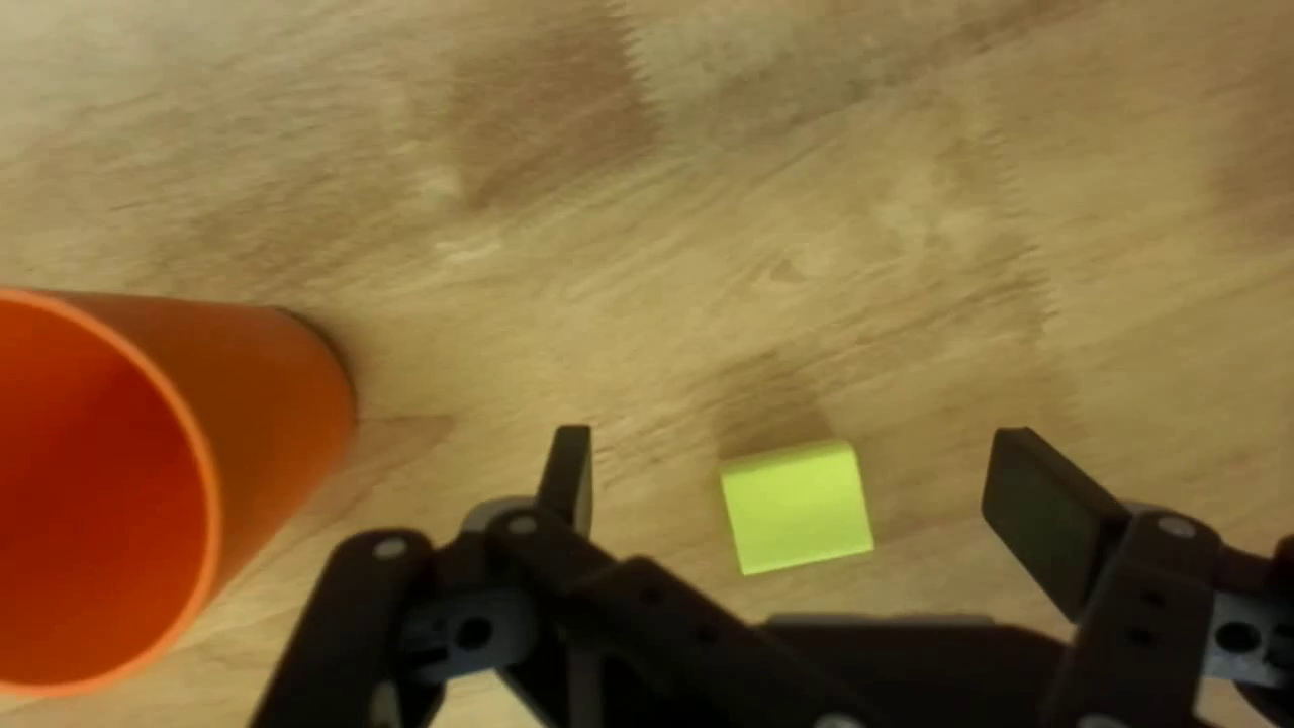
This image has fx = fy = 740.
the yellow-green cube width (real) - 0.034 meters
viewer distance to the yellow-green cube - 0.185 meters
distance camera to the orange cup - 0.165 meters
spatial distance the yellow-green cube seen at (798,510) to the orange cup seen at (274,385) - 0.126 meters
